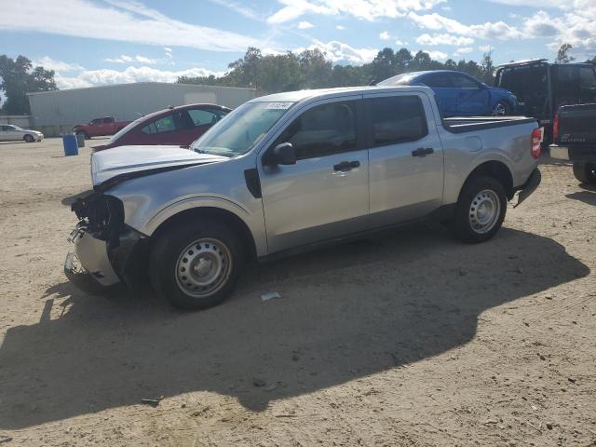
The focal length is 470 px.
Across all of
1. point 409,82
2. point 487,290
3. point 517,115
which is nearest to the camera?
point 487,290

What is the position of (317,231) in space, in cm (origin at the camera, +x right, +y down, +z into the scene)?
(19, 8, 469)

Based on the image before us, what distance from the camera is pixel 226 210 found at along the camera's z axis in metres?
4.25

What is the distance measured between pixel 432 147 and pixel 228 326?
2.96m

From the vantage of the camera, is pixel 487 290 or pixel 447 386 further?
pixel 487 290

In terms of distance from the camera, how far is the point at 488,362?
328 centimetres

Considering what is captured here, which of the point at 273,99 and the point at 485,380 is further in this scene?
the point at 273,99

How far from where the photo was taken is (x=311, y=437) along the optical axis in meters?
2.63

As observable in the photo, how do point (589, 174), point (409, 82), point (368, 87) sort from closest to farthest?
point (368, 87)
point (589, 174)
point (409, 82)

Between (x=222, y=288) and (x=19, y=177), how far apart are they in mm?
12252

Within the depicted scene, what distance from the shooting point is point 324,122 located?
468 cm

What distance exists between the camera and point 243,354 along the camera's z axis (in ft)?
11.6

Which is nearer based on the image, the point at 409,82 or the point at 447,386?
the point at 447,386

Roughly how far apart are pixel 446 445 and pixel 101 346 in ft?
8.79

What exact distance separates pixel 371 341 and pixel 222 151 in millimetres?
2338

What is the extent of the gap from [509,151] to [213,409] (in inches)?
184

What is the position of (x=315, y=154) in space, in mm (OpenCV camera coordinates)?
(167, -674, 4594)

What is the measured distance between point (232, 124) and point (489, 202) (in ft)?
10.6

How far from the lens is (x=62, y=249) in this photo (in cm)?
629

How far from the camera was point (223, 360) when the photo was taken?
11.4 ft

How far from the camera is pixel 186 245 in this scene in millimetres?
4059

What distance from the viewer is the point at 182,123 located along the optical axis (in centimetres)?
1058

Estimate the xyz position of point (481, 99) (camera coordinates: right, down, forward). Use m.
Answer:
(5.03, -3.40, 12.91)
